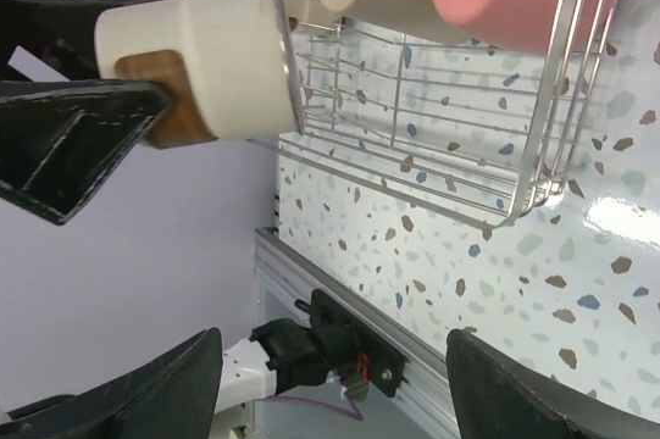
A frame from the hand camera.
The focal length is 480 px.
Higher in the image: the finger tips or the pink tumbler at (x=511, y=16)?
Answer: The pink tumbler at (x=511, y=16).
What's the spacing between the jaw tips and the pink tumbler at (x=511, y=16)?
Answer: 0.240 meters.
